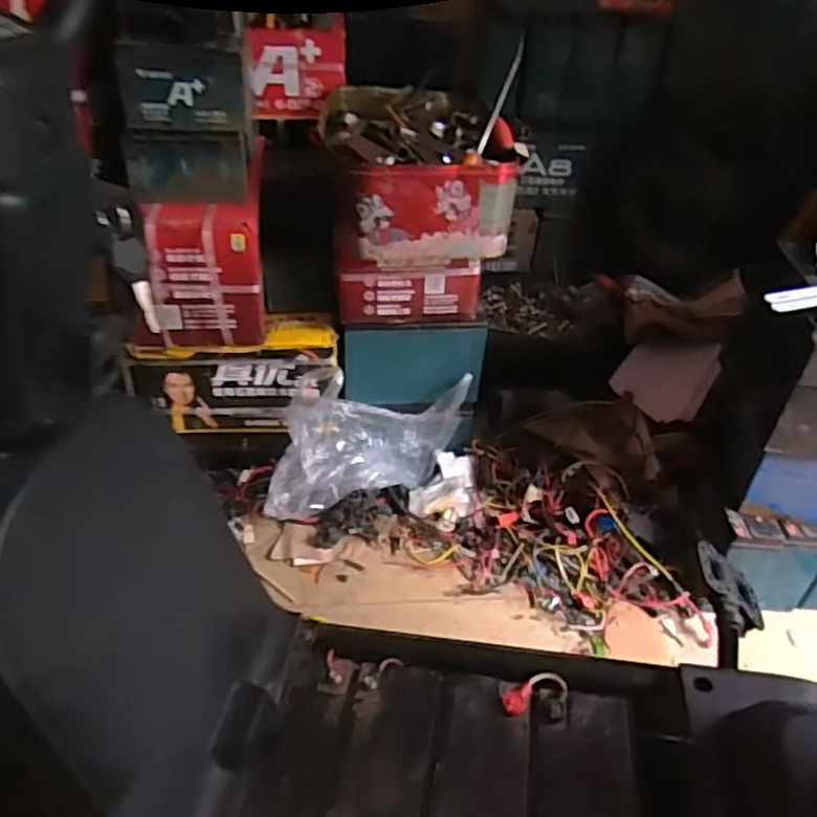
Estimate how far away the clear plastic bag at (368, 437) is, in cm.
111.0
